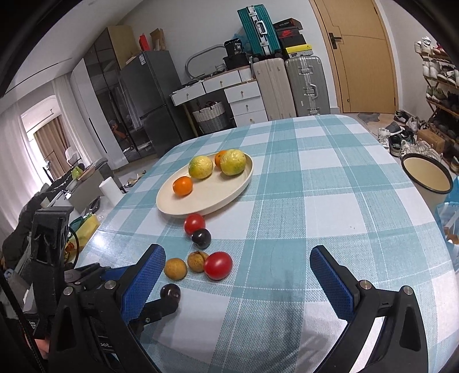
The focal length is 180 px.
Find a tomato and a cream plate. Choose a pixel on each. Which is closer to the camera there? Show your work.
Tomato: at (218, 265), depth ≈ 16.7 cm
Cream plate: at (201, 211), depth ≈ 24.3 cm
Compare the depths: 16.7 < 24.3
Closer to the camera: tomato
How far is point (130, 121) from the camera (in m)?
2.103
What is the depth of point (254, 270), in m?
0.176
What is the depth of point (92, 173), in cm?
96.6
